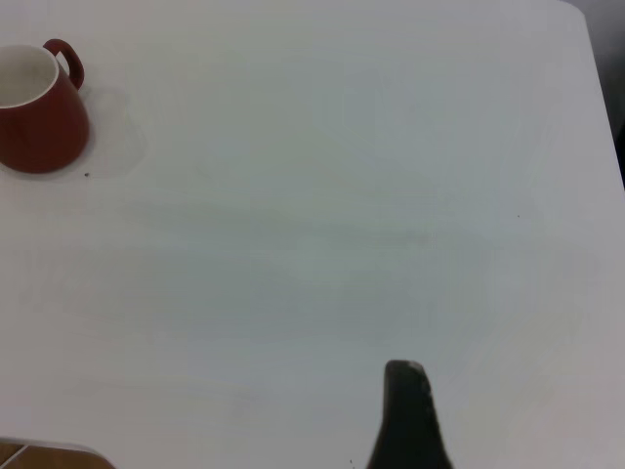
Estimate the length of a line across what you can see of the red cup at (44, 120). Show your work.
True size ≈ 11.2 cm
Opposite edges: (44, 45), (44, 172)
Size in pixels = 172 - 45 = 127 px
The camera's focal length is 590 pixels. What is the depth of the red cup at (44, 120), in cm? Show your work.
Distance = focal length * true size / size in pixels = 590 * 11.2 / 127 = 52.0 cm
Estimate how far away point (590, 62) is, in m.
0.66
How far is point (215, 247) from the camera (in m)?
0.53
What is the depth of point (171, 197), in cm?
55.5
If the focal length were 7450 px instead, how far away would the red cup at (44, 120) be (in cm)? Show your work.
Distance = focal length * true size / size in pixels = 7450 * 11.2 / 127 = 657.0 cm
